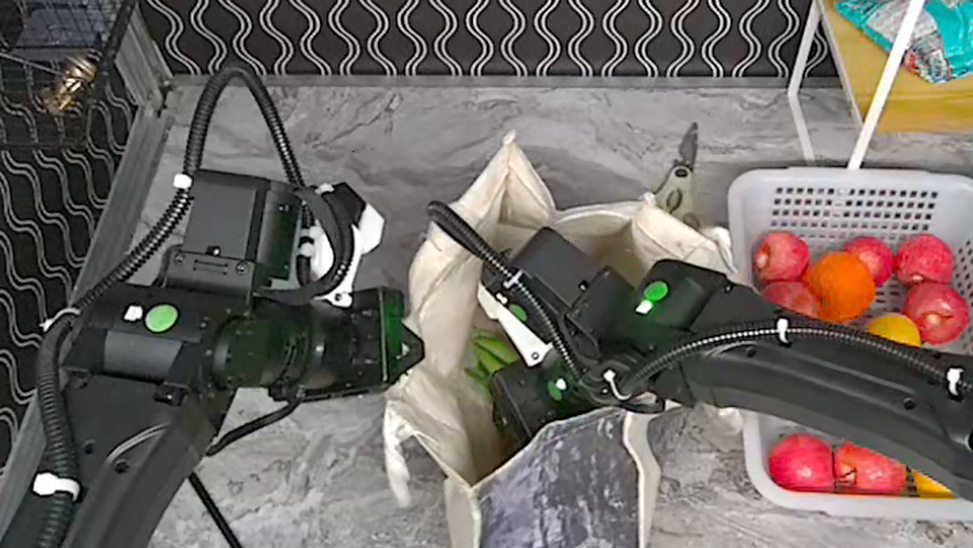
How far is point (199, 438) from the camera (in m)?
0.509
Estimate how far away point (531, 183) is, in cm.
81.4
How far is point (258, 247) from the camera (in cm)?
59.3
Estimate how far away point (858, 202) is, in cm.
102.2
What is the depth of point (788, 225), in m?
1.041
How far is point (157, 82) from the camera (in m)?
1.246
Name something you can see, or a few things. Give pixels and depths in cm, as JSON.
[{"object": "red apple", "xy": [798, 461], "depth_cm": 86.6}, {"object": "teal white snack bag", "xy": [953, 35], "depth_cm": 101.6}]
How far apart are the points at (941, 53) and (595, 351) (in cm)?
57.7
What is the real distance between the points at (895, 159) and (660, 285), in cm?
62.2
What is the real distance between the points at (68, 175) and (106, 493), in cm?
72.5
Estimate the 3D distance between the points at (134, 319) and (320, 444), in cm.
46.2
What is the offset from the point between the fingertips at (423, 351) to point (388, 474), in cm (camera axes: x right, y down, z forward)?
-1.8, 7.9, -4.4
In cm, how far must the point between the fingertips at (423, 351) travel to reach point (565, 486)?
14.5
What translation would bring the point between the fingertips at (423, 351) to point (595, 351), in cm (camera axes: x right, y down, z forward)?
12.7, -2.1, -13.3
